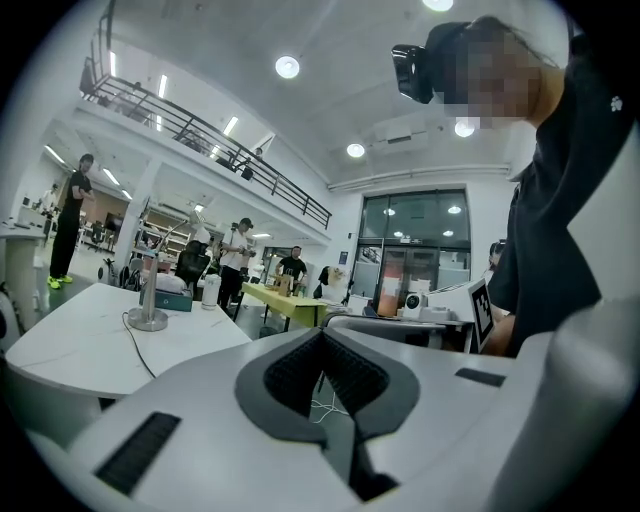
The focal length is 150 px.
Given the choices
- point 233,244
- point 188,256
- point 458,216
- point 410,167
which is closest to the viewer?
point 188,256

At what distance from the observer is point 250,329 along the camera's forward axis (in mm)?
2127

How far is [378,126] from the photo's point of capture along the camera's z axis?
326.5cm

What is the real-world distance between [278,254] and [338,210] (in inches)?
135.27

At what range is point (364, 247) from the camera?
16.474ft

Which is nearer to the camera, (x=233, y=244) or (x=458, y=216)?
(x=233, y=244)

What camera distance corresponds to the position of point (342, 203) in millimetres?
5728

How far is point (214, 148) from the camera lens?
8.604 ft

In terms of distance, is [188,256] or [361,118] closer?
[188,256]

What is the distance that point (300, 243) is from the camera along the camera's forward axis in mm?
6330

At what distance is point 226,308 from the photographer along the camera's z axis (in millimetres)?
2518

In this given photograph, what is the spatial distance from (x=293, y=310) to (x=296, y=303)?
148 millimetres

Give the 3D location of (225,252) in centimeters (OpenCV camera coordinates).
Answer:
(-149.8, -4.9, 219.2)

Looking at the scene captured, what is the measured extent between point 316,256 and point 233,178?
3.87 m

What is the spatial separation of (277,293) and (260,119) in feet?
14.85

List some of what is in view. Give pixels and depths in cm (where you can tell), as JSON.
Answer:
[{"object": "yellow-green table", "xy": [291, 301], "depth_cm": 164.6}, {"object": "white cup", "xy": [210, 289], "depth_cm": 67.2}, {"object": "teal box", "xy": [178, 299]}, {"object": "white table", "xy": [71, 344]}, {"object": "silver desk lamp", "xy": [150, 299]}]

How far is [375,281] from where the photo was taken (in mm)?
4509

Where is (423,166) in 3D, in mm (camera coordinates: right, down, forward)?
(3334, -2867, 3896)
